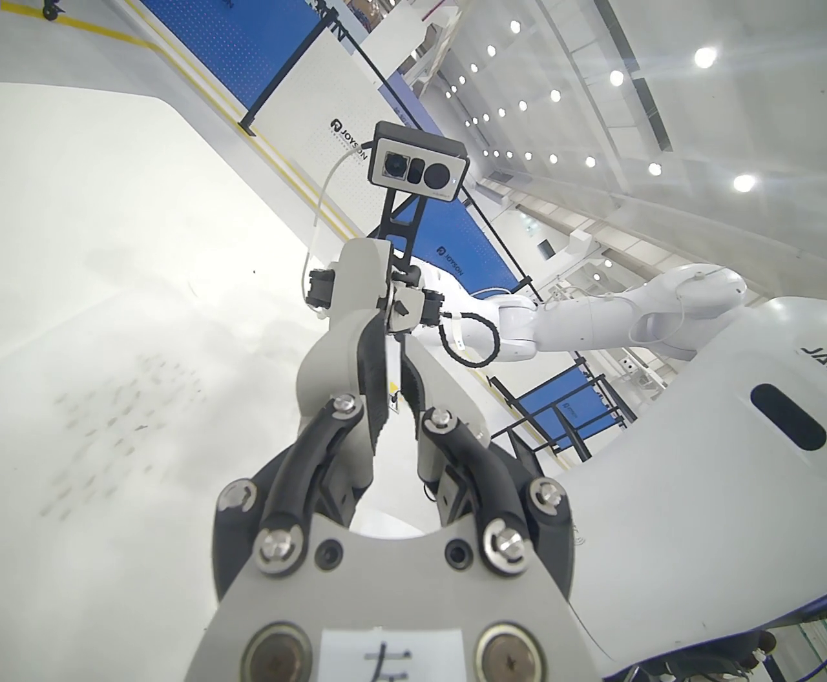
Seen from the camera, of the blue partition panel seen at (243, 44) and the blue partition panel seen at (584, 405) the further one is the blue partition panel seen at (584, 405).
